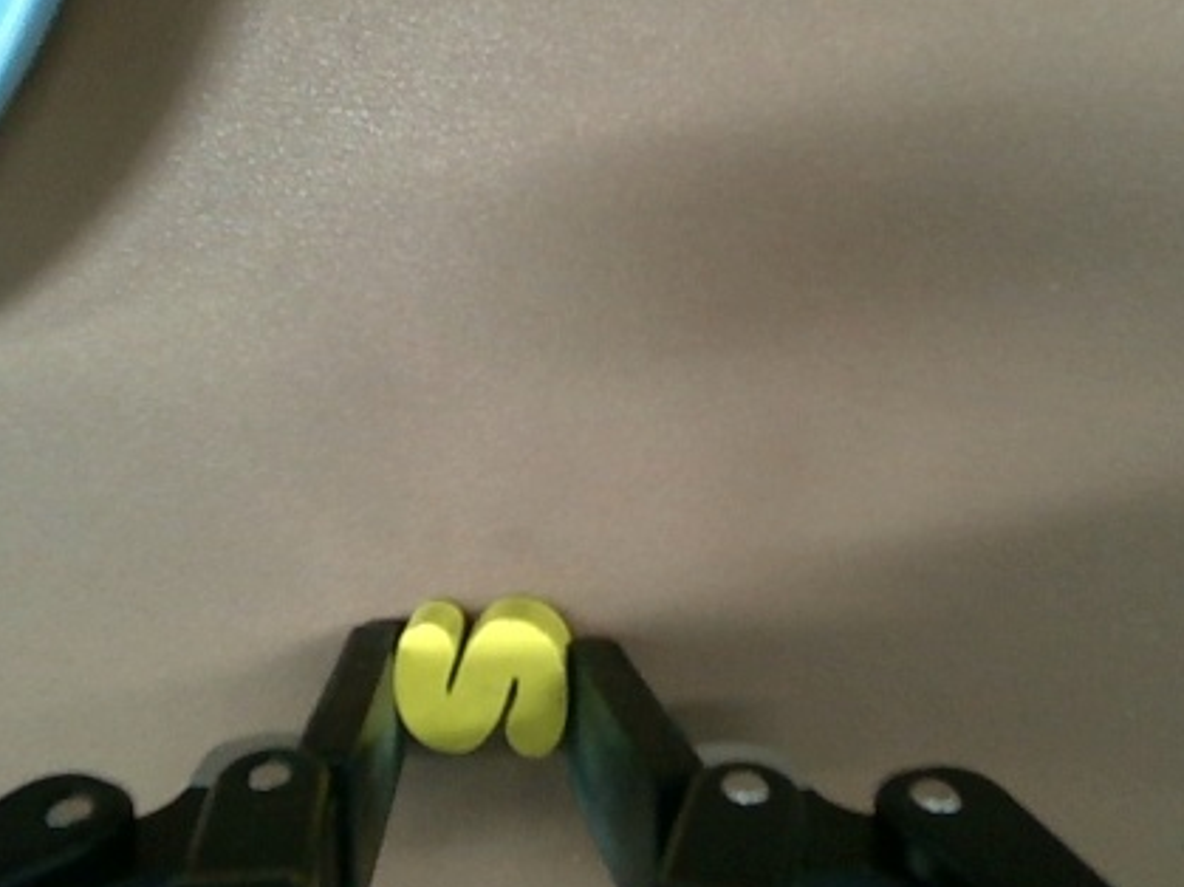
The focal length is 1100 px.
**Question:** What's the actual width across the yellow letter, in m? Digits only.
**Answer:** 0.023

